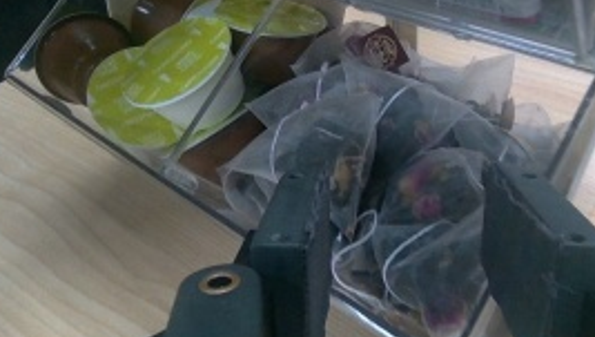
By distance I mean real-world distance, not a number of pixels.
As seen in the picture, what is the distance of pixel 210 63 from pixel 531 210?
159mm

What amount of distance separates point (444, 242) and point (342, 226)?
38mm

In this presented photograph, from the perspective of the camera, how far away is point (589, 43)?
114mm

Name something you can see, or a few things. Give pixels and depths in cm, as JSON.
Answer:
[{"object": "tea bags", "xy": [420, 228], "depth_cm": 16.6}]

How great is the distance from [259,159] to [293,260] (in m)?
0.13

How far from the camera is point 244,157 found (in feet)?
0.70

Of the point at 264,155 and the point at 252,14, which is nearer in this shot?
the point at 264,155

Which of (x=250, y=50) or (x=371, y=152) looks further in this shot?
(x=250, y=50)

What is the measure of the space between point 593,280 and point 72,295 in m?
0.25

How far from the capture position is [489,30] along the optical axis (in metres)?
0.13

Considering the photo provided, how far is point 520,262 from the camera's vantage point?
7.9 centimetres

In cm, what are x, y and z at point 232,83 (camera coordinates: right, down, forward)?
(-2.7, -3.7, 21.6)

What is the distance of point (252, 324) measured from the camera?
6.1 cm

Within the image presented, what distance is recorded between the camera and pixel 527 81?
0.31 m

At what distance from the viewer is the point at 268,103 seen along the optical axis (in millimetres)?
214

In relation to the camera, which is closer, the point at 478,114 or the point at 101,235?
the point at 478,114

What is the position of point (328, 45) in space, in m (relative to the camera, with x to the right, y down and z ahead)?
(0.015, -0.055, 0.220)

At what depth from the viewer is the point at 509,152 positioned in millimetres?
170
